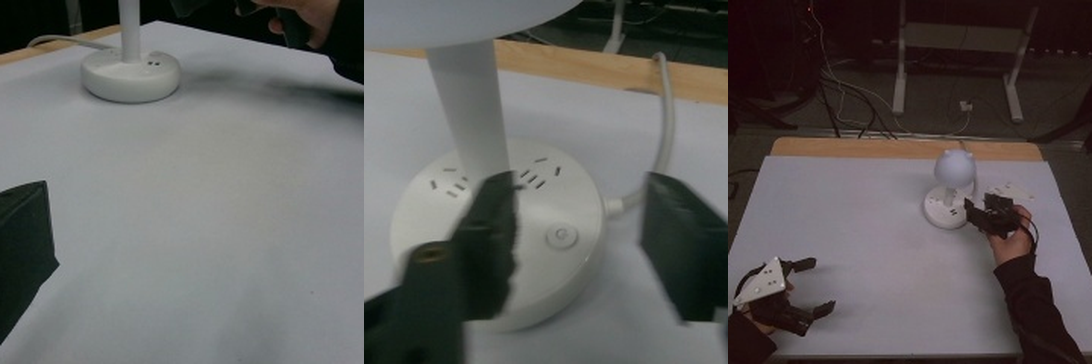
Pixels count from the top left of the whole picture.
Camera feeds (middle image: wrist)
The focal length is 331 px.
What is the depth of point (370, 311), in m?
0.064
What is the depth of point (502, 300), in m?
0.080
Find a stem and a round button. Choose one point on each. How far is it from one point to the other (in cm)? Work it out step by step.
Stem: at (467, 106), depth: about 12.1 cm
Round button: at (561, 235), depth: about 16.7 cm
Gap in the image plane: about 6.6 cm
Depth gap = 16.7 - 12.1 = 4.6 cm
Total distance = sqrt(gap in the image plane^2 + depth gap^2) = sqrt(6.6^2 + 4.6^2) = 8.0 cm
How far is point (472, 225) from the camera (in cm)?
7.6
